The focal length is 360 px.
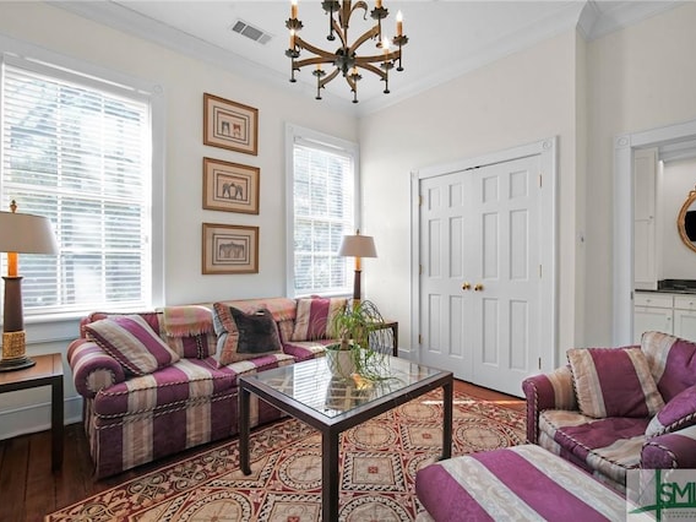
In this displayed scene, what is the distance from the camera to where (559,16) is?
2.73 m

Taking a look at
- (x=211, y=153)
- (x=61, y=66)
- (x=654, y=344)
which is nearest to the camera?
(x=654, y=344)

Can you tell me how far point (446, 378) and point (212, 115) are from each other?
3.02m

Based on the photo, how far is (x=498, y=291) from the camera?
10.8 ft

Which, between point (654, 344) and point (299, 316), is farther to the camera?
point (299, 316)

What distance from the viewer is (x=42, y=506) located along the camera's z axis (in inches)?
71.1

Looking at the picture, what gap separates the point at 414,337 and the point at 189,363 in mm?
2327

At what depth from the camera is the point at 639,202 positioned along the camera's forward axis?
3861 mm

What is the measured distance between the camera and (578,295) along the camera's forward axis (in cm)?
280

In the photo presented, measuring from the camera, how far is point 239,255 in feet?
11.7

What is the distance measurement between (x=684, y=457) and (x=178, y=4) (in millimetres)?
3910

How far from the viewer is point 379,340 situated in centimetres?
221

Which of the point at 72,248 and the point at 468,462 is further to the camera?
the point at 72,248

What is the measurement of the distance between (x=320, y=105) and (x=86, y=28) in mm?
2181

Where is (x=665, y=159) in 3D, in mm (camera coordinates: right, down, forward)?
(3364, -1068, 3682)

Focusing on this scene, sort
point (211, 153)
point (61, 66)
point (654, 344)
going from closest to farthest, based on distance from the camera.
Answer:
point (654, 344) → point (61, 66) → point (211, 153)

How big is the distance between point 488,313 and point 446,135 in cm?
183

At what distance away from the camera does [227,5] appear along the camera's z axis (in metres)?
2.75

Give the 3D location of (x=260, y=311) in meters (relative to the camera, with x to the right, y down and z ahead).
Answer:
(-0.72, 0.42, 3.01)

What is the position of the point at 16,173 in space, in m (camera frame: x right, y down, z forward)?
(-2.26, -0.60, 2.54)

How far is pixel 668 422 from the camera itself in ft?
4.72

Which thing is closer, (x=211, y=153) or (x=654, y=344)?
(x=654, y=344)

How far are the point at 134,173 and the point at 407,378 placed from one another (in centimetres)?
270
